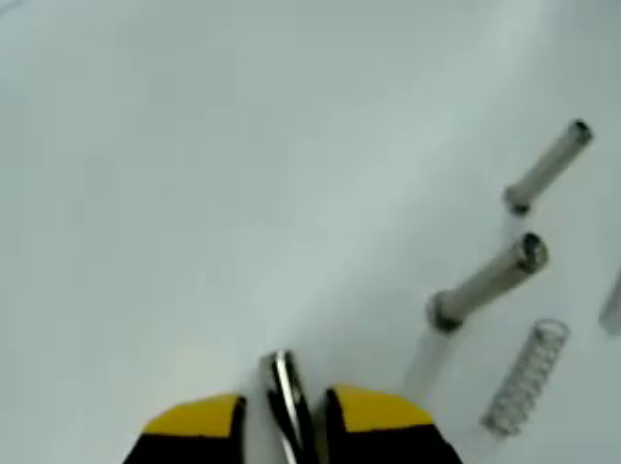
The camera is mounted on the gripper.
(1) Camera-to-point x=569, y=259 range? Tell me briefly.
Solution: Looking through the camera, point x=569, y=259 is about 17.5cm away.
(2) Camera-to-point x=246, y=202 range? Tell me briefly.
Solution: Looking through the camera, point x=246, y=202 is about 15.8cm away.
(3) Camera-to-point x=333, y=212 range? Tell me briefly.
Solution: Looking through the camera, point x=333, y=212 is about 16.3cm away.
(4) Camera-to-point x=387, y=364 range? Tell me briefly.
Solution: Looking through the camera, point x=387, y=364 is about 13.8cm away.
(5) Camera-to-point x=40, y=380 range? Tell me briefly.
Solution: Looking through the camera, point x=40, y=380 is about 11.1cm away.
